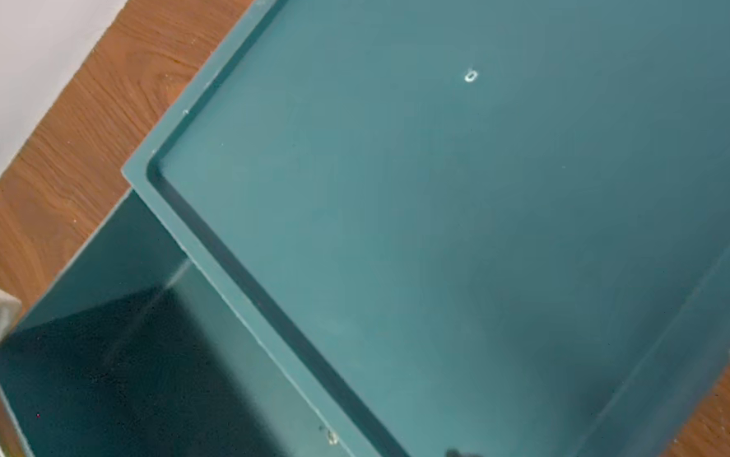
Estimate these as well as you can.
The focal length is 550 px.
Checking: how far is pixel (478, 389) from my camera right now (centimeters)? 15.7 centimeters
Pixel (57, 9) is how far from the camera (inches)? 22.2 inches
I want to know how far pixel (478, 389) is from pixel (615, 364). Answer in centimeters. 3.4 centimeters
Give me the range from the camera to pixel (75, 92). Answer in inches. 22.9 inches
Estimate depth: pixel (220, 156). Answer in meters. 0.204 meters
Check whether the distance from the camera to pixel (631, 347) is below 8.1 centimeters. nope
